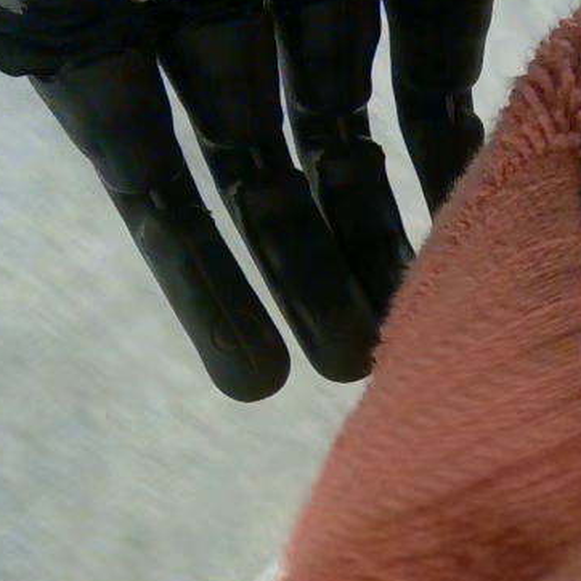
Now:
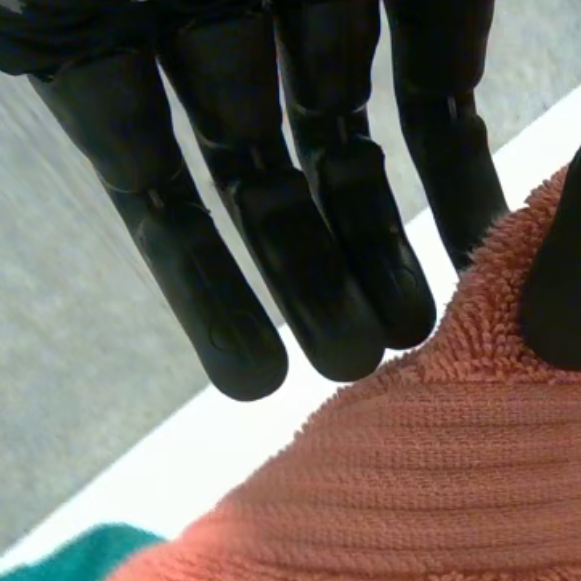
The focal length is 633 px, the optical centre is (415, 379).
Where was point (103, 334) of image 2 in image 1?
[264, 424]
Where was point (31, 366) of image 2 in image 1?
[197, 464]
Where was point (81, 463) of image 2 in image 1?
[249, 562]
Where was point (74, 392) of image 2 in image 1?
[239, 487]
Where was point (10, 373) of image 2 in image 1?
[178, 473]
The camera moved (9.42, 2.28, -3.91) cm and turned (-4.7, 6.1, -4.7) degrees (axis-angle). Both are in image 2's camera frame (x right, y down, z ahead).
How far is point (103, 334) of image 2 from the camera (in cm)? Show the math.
Match in image 1: (264, 424)
Lens distortion: small
Without the rotation = (264, 424) rotated by (4.7, -6.1, 4.7) degrees = (190, 357)
Parallax in x = 190 - 103 = 87 px
Pixels from centre = 190 - 415 = -225 px
Depth = (focal length * move right - pixels from centre * move ahead) / parallax = (633 * 9.42 - (-225) * (-3.91)) / 87 = (5962.86 - 879.75) / 87 = 5083.11 / 87 = 58.4 cm
